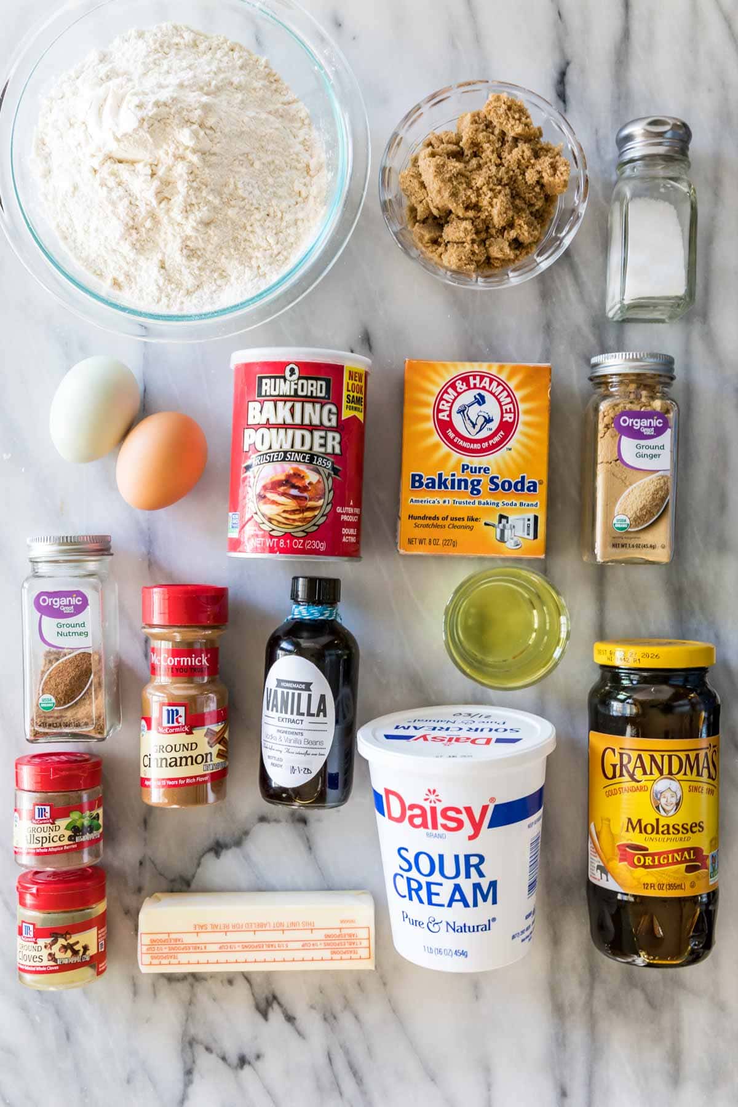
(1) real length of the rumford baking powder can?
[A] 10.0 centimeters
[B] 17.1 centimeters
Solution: A
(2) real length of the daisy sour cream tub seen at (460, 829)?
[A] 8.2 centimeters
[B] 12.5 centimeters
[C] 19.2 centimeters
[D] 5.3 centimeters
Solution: B
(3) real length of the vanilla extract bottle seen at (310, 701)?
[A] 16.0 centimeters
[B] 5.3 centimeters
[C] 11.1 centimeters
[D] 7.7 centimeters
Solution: C
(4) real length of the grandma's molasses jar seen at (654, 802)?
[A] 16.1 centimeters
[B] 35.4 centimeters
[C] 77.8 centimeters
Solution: A
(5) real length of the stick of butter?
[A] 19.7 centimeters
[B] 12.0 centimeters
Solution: B
